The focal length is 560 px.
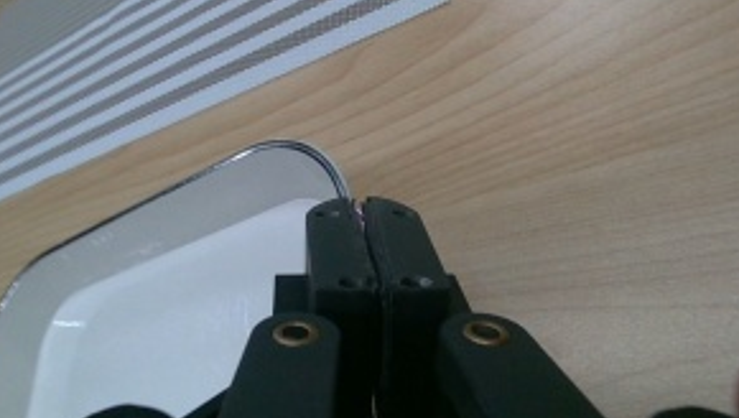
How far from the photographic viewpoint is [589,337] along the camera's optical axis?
0.13 meters

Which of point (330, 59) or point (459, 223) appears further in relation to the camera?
point (330, 59)

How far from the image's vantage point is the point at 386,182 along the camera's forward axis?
0.602 ft

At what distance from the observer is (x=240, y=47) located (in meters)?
0.27

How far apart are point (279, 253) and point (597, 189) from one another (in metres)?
0.09

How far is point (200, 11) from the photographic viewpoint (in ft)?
1.02

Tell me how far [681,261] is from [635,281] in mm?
10

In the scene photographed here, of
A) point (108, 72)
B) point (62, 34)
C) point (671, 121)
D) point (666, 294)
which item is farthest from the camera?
point (62, 34)

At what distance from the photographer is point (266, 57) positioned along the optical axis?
0.25 metres

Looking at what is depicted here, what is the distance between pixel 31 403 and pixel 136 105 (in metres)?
0.17

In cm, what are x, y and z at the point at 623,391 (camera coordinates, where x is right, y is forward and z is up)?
(5.4, 12.4, -3.9)

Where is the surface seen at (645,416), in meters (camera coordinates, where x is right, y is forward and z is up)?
(0.056, 0.120, -0.043)

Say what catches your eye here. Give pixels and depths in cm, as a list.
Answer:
- white tray [156, 276]: 18.7 cm

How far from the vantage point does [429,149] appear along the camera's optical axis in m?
0.18

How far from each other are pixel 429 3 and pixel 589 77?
77 millimetres

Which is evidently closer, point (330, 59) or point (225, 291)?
point (225, 291)

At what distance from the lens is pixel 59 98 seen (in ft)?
1.13

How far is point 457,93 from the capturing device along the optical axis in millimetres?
189
